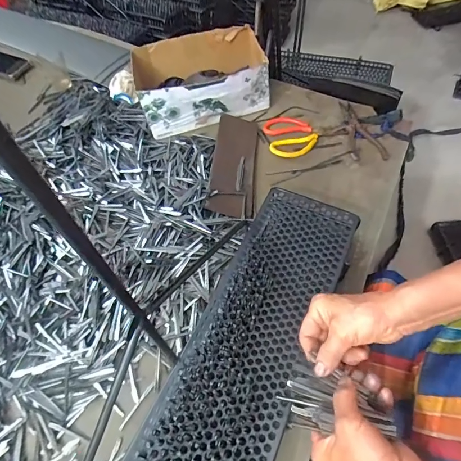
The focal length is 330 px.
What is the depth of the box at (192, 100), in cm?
76.6
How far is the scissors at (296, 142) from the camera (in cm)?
71.4
